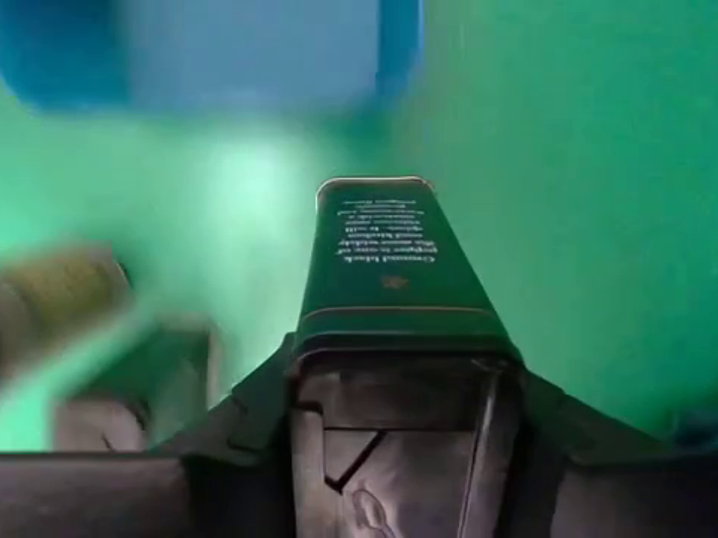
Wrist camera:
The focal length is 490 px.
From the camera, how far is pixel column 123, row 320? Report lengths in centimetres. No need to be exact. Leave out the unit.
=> 23
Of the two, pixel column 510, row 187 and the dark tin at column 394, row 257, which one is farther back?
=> pixel column 510, row 187
